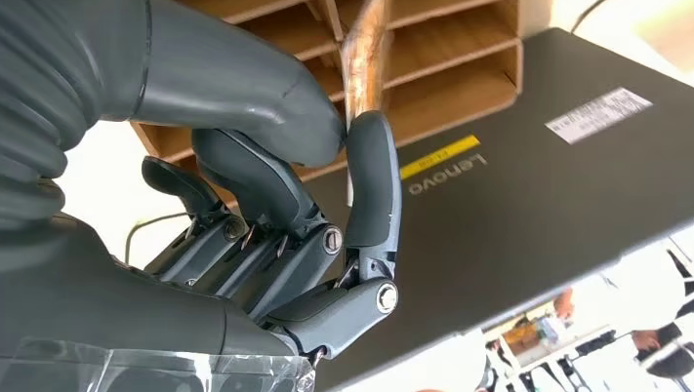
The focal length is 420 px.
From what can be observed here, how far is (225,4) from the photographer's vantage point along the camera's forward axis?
0.657ft

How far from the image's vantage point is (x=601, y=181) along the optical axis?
26.7cm

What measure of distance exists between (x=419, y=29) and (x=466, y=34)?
27 mm

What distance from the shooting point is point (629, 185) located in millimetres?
257

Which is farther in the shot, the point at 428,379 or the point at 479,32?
the point at 428,379

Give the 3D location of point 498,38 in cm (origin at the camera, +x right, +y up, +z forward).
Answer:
(8.7, 9.0, 24.2)

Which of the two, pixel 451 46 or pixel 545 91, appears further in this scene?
pixel 545 91

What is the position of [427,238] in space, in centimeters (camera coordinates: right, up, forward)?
(5.5, -2.9, 28.6)

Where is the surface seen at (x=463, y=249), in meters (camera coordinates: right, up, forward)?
(0.075, -0.035, 0.269)

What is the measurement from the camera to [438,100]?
25.5cm

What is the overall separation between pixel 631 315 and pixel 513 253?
188.6 centimetres

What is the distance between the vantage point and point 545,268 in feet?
0.781

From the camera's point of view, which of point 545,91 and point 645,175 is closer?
point 645,175

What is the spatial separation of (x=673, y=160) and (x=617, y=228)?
66mm

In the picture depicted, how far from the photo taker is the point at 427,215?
11.85 inches

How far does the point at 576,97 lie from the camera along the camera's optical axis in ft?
1.094

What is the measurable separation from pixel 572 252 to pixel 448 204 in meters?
0.089

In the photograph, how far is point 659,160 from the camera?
0.262 metres

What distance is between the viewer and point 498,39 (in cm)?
24.2

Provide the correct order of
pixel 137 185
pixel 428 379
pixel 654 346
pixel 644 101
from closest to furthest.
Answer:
pixel 644 101
pixel 137 185
pixel 428 379
pixel 654 346

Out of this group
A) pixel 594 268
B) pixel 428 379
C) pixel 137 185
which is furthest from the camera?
pixel 428 379

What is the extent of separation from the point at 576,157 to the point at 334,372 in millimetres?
217

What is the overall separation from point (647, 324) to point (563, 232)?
1918mm
